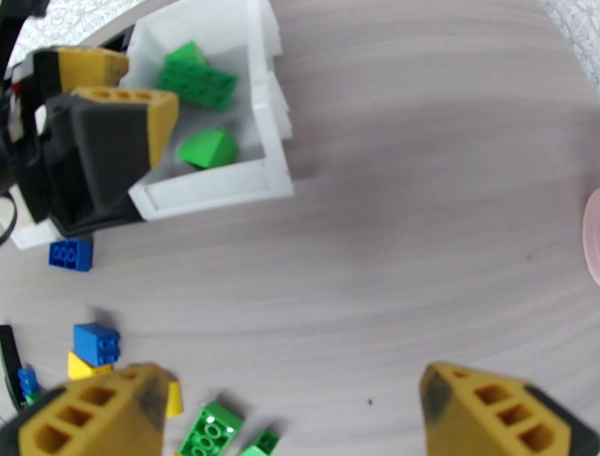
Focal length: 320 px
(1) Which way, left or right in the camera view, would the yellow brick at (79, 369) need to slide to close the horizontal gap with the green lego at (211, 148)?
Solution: right
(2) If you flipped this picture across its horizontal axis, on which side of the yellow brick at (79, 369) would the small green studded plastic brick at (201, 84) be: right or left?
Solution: right
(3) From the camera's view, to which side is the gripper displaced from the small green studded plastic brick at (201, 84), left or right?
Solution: right
